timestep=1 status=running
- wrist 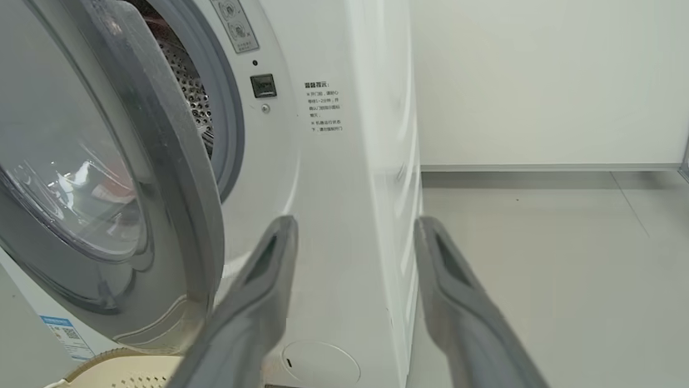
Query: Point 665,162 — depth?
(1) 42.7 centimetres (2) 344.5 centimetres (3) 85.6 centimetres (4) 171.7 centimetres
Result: (3)
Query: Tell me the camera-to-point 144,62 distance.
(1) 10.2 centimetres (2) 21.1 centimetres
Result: (2)
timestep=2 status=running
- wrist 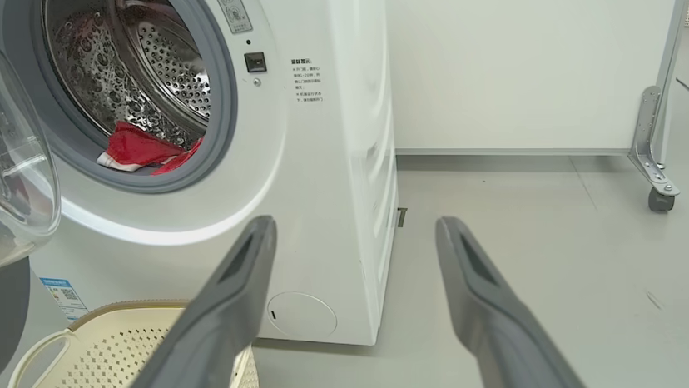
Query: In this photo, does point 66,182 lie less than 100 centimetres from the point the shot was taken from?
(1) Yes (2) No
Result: (1)
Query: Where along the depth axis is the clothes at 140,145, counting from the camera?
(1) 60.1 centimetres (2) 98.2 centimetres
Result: (1)
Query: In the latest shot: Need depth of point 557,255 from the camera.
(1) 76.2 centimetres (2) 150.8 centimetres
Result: (1)
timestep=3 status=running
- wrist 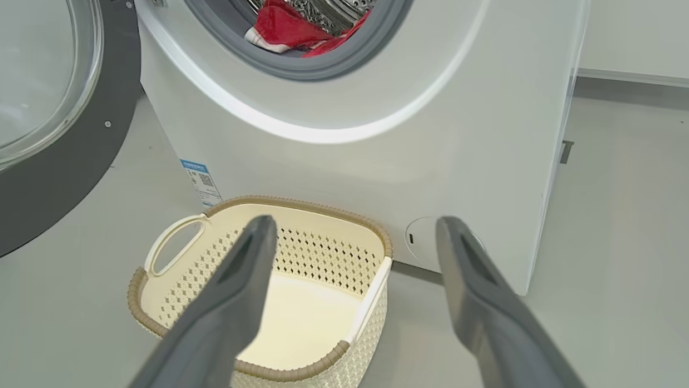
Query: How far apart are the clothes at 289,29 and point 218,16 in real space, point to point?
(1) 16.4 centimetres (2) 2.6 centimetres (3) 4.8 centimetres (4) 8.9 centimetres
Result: (4)
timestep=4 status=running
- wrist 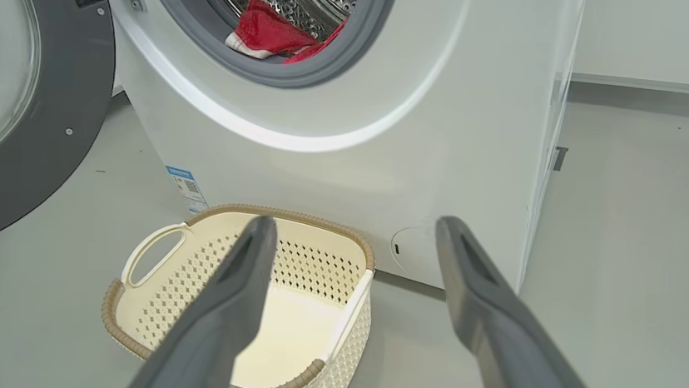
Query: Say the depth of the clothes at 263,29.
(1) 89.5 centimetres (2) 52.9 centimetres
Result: (2)
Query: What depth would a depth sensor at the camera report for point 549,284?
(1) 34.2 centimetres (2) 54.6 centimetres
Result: (2)
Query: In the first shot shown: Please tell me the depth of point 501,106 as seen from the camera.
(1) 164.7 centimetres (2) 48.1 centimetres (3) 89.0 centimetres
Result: (3)
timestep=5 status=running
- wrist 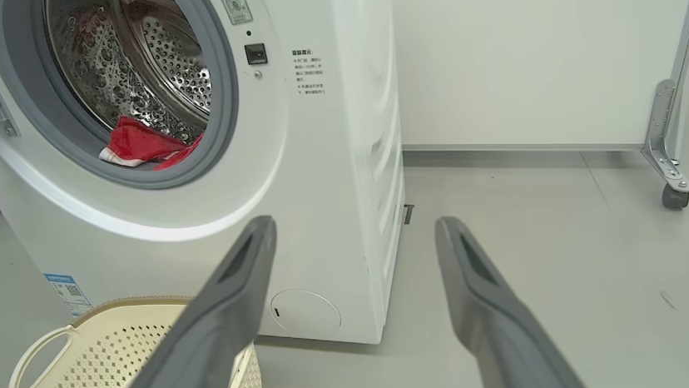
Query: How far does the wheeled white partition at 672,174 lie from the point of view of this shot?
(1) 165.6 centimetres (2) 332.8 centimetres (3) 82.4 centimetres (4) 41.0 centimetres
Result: (3)
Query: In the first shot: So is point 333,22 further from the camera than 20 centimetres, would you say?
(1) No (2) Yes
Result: (2)
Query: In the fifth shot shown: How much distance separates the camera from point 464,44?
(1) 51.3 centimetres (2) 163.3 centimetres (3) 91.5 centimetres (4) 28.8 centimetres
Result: (3)
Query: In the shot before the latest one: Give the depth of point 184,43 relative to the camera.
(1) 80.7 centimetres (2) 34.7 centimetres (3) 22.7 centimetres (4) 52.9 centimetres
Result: (4)
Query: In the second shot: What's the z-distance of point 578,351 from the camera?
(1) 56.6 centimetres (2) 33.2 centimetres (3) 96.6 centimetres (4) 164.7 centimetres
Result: (1)
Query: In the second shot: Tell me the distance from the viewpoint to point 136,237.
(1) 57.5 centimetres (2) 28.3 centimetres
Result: (1)
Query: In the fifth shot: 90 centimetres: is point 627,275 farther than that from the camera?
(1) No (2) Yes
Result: (1)
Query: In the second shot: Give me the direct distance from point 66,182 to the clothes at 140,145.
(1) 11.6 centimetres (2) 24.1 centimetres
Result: (1)
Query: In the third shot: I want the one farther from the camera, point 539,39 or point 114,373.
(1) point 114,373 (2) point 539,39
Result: (1)
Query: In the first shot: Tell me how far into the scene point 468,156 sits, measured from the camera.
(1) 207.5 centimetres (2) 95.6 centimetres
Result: (2)
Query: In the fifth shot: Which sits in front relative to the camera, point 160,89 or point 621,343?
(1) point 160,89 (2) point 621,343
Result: (2)
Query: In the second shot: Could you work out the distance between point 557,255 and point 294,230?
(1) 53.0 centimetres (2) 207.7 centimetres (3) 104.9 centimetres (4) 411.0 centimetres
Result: (1)
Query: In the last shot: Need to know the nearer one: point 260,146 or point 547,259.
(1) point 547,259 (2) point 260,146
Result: (2)
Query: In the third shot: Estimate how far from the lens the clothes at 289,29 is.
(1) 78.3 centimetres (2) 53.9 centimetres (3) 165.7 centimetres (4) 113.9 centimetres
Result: (2)
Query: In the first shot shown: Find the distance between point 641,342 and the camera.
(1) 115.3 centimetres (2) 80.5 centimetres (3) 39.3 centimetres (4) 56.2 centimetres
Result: (4)
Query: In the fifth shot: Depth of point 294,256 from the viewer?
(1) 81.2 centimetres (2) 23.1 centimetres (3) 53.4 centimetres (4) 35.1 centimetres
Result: (3)
